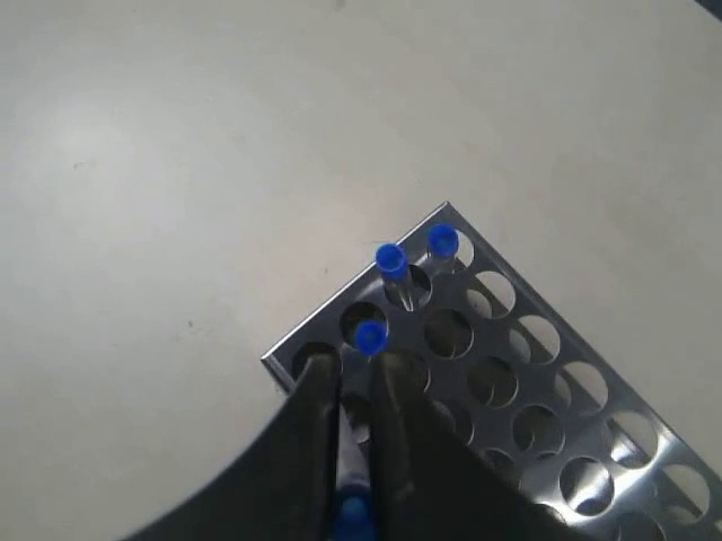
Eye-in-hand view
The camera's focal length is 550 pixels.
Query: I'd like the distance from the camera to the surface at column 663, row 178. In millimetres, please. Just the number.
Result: 353
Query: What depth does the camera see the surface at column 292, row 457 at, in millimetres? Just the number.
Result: 77
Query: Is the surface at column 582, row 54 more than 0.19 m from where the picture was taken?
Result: Yes.
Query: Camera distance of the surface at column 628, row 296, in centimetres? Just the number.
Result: 32.8
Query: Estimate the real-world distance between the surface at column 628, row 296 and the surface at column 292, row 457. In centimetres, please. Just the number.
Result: 30.2
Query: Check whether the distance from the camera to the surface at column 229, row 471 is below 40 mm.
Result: No.
